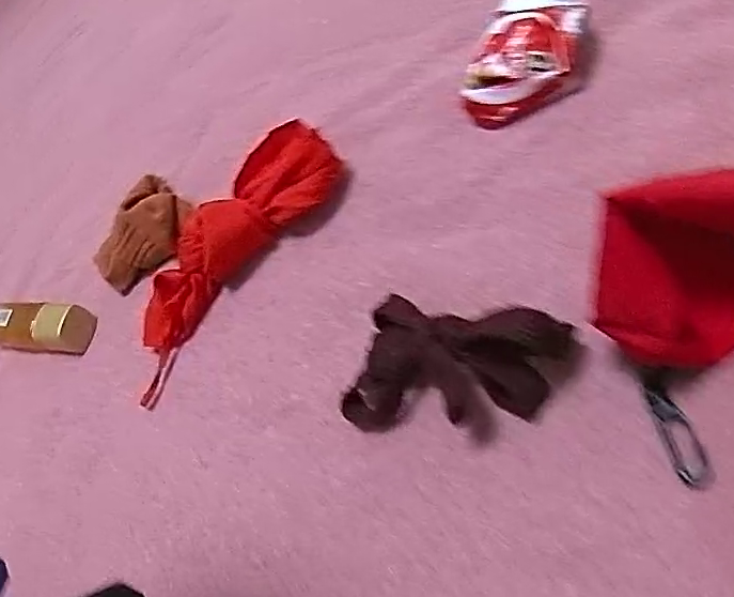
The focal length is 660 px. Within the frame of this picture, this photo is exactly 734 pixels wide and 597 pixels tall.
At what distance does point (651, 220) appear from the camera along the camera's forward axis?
7.84 inches

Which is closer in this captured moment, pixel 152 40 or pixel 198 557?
pixel 198 557

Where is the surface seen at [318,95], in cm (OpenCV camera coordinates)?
(-3.0, -13.0, 40.4)

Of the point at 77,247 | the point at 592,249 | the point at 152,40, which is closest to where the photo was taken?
the point at 592,249

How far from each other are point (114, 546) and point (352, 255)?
0.201 m

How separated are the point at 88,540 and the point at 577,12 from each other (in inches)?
15.24

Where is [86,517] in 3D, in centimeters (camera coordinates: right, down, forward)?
(-16.5, 12.0, 34.0)

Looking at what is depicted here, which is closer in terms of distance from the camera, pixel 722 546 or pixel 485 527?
pixel 722 546

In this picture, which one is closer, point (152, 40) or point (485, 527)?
point (485, 527)

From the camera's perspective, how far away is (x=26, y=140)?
0.630 meters

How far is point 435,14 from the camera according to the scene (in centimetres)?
39.3

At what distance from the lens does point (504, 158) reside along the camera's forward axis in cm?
31.2

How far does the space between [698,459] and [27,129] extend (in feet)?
2.304

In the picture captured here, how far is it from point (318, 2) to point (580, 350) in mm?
345

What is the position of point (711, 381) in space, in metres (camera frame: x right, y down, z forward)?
(0.129, 0.025, 0.221)

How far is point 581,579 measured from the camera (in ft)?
0.684

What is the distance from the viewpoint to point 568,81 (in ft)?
1.039

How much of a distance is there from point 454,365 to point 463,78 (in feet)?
0.610

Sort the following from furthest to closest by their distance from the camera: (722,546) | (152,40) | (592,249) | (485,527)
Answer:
(152,40), (592,249), (485,527), (722,546)

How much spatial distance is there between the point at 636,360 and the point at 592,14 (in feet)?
0.698

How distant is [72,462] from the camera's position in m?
0.366

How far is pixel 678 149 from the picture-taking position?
27.2 centimetres

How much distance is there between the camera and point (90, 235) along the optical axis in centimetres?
46.4
